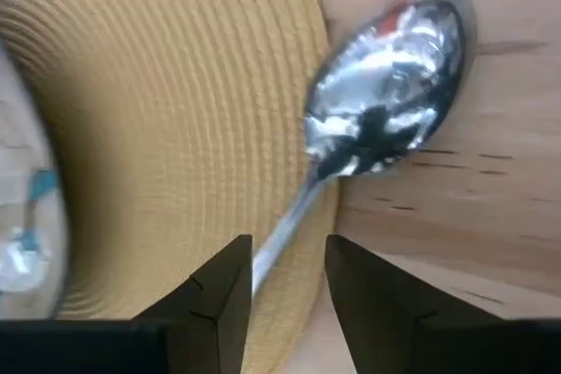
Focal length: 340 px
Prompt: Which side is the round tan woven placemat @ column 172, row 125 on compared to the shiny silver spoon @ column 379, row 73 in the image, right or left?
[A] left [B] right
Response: A

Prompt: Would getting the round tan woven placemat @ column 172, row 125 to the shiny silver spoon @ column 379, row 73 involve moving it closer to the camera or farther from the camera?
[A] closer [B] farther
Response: A

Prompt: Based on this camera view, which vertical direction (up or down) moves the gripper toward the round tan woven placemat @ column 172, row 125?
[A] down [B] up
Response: B

